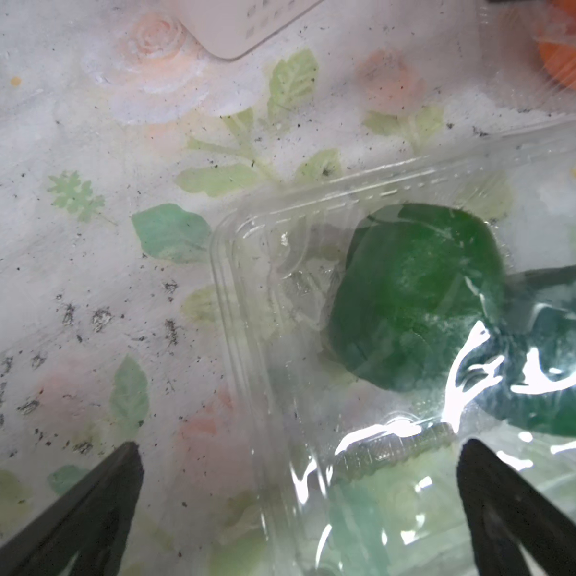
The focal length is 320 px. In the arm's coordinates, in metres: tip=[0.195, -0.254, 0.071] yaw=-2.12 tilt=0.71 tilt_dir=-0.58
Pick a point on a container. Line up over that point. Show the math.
Container: pixel (357, 447)
Where the gripper would land: (300, 423)
Gap right in the image ≈ 0.027 m
Gap up in the image ≈ -0.010 m
Image right, in the arm's axes = (cos(yaw), sin(yaw)) = (cos(-2.12), sin(-2.12)) = (-0.522, -0.853)
Image up, in the arm's axes = (-sin(yaw), cos(yaw)) = (0.853, -0.522)
Move = gap right × image right + gap up × image up = 0.027 × (-0.522, -0.853) + (-0.010) × (0.853, -0.522) = (-0.023, -0.018) m
Target = tip + move = (0.195, -0.254) + (-0.023, -0.018) = (0.172, -0.272) m
Distance to move = √((-0.023)² + (-0.018)²) = 0.029 m
Lined up before the move (within 0.02 m)? 0.029 ≥ 0.02, so no
